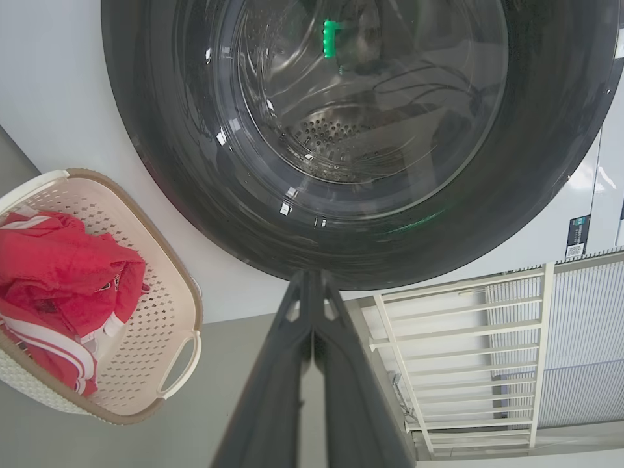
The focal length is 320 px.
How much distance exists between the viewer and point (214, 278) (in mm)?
544

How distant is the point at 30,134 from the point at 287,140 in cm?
36.2

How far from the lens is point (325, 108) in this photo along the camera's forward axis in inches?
15.40

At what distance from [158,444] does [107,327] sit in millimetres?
281

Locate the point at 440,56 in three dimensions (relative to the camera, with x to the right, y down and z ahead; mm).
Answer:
(135, -185, 330)

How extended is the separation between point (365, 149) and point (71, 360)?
1.470 feet

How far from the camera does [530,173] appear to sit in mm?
345

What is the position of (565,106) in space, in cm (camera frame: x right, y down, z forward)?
(24.7, -12.4, 30.1)

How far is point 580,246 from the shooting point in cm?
43.1

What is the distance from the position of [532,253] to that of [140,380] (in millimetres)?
602

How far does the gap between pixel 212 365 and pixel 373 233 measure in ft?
1.859

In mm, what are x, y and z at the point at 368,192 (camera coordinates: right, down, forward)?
(77, -57, 427)

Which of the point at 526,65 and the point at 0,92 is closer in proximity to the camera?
the point at 526,65

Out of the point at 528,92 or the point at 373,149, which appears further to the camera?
the point at 373,149

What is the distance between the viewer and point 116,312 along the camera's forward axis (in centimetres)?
44.4

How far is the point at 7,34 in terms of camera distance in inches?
14.10

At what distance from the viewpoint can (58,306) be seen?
40.5cm

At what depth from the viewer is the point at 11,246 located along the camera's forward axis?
0.326 metres

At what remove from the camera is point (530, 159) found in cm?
33.8

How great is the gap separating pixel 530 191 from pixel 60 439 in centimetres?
69.9
